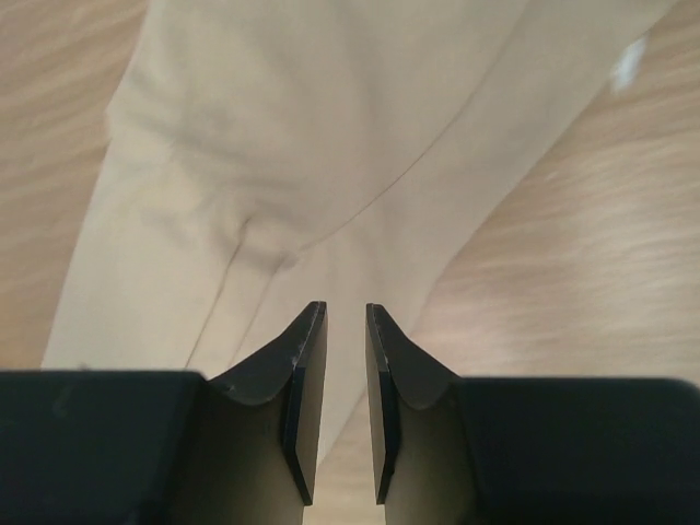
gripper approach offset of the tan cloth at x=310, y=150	12 cm
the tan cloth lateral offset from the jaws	Left 2 cm
